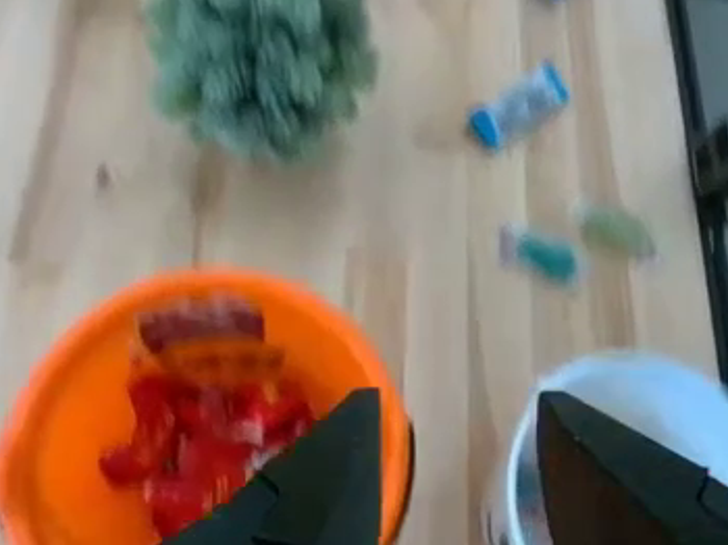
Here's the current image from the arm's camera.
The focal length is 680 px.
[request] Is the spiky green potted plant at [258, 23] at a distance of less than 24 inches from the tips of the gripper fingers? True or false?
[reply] true
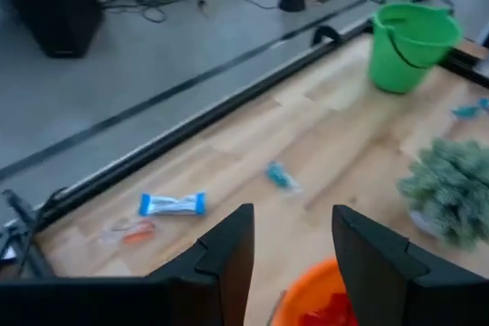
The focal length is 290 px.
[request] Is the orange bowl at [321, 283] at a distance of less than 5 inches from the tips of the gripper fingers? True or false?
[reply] false
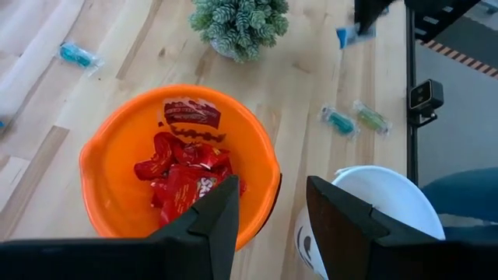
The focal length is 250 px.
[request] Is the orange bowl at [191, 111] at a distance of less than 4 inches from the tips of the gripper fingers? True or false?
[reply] false
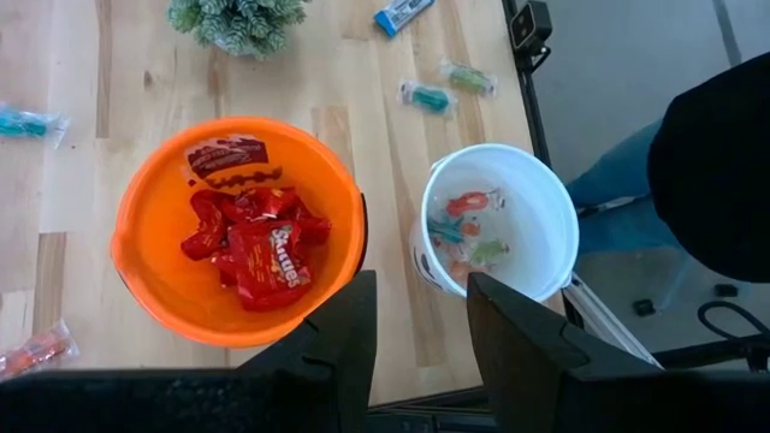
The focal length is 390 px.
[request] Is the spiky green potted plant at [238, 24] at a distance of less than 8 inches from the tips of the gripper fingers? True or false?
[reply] false
